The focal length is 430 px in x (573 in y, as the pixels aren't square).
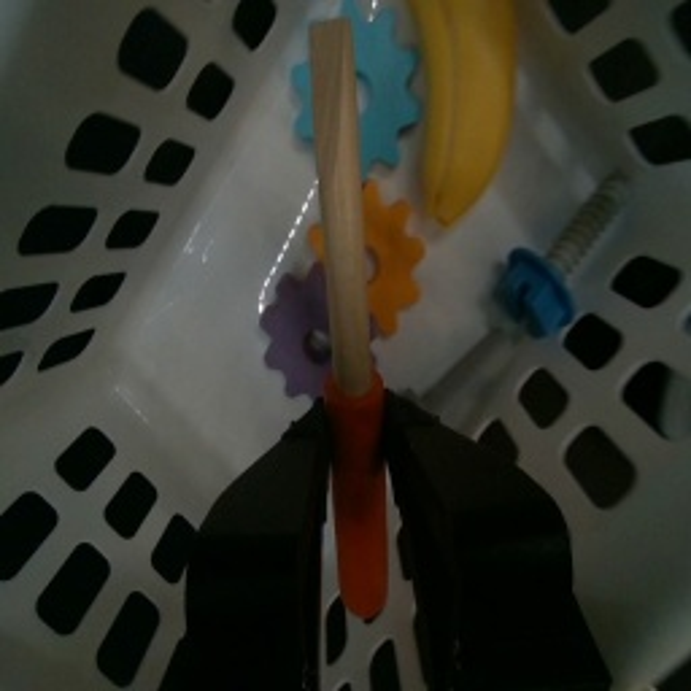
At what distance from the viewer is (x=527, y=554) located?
0.071 m

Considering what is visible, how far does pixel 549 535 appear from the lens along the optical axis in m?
0.072

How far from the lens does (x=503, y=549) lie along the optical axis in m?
0.071
